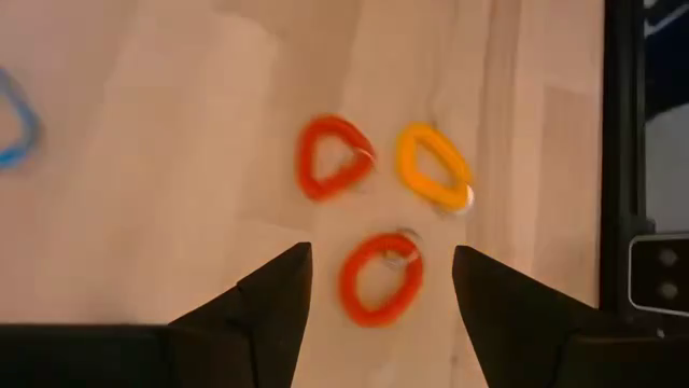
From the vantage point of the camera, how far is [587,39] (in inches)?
10.08

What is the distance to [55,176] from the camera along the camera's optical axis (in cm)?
19.3

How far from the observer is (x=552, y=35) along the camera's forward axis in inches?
9.94

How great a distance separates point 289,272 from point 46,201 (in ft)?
0.612

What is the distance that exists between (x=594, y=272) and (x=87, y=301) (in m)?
0.298

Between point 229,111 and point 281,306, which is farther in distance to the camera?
point 229,111

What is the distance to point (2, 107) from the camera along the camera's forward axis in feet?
0.647

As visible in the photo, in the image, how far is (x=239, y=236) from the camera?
0.199 metres

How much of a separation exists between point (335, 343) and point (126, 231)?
0.432 ft

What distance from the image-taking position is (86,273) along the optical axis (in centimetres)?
18.5

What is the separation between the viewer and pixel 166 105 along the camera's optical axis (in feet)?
0.685

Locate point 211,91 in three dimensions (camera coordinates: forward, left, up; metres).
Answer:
(0.214, 0.084, 0.065)

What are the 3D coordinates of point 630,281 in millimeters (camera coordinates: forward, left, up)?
(210, -173, -51)

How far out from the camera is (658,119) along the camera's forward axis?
244 mm

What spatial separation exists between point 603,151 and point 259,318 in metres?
0.266

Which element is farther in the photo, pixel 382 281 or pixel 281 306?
pixel 382 281

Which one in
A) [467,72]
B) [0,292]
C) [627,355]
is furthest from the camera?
[467,72]

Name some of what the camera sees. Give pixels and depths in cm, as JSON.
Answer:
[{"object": "orange coil", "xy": [433, 167], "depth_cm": 21.8}]
